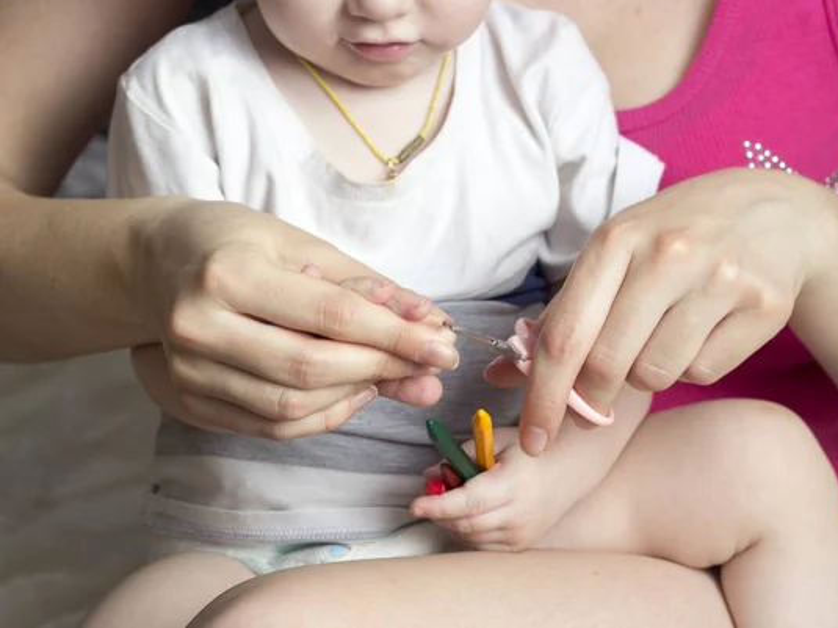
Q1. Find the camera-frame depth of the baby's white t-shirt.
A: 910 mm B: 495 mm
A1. A

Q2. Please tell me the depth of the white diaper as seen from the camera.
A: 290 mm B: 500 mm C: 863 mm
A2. C

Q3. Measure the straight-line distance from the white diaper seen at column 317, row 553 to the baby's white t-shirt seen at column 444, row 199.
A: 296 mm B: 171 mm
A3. B

